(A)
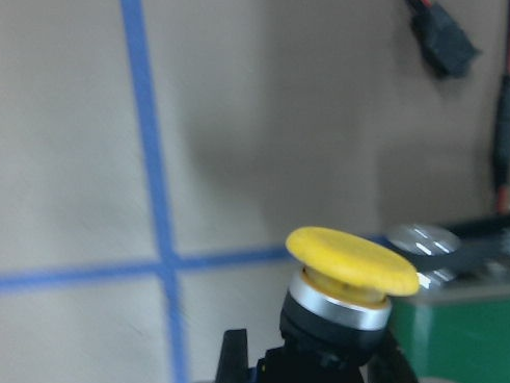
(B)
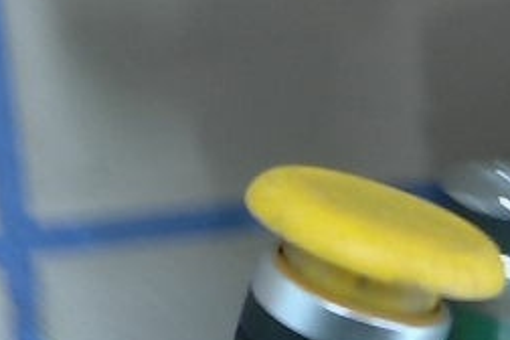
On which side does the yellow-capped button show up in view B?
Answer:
Right
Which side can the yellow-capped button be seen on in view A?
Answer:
Right
